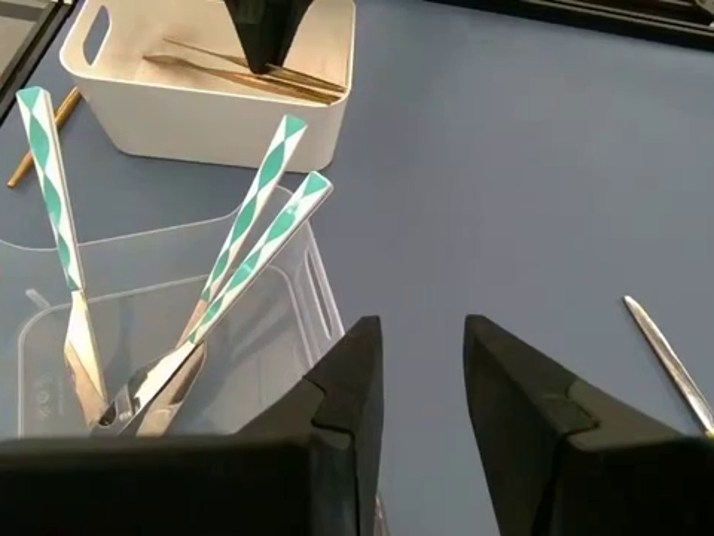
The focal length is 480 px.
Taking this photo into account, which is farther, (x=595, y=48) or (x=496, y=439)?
(x=595, y=48)

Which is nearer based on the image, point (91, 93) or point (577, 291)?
point (91, 93)

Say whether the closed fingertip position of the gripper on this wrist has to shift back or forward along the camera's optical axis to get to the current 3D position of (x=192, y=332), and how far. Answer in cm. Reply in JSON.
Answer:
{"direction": "forward", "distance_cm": 16.6}

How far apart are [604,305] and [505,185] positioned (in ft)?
0.434

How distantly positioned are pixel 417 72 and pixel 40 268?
37.6 cm

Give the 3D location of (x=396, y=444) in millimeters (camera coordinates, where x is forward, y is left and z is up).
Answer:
(308, -25, -113)

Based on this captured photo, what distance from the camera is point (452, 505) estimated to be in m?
0.294

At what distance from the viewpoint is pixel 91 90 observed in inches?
12.83

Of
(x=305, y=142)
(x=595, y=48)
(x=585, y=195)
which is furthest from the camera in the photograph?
(x=595, y=48)

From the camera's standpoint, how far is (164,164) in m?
0.391

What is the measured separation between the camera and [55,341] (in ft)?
1.015

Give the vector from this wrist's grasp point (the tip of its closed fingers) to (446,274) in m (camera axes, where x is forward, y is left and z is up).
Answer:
(0.265, -0.056, 0.014)

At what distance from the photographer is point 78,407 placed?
292mm

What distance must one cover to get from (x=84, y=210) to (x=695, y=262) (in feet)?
1.651

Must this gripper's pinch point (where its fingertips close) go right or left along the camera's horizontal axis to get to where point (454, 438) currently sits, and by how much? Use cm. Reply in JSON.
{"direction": "right", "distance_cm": 5.0}

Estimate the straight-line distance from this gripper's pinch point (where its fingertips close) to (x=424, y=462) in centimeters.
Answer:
22.4

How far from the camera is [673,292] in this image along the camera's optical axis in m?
0.393

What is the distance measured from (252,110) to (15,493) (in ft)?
1.077

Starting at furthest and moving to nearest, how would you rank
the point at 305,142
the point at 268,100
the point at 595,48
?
the point at 595,48 → the point at 305,142 → the point at 268,100

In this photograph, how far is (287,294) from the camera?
349 millimetres

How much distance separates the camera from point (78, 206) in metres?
0.363

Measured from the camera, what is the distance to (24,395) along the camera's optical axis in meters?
0.292

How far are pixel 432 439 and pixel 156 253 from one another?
0.228m

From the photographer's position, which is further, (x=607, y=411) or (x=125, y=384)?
(x=125, y=384)

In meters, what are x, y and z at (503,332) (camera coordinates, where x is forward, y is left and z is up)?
(0.095, -0.029, -0.013)

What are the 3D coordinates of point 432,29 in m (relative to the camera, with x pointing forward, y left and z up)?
(0.528, -0.083, 0.263)

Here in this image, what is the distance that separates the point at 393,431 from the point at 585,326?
173 millimetres
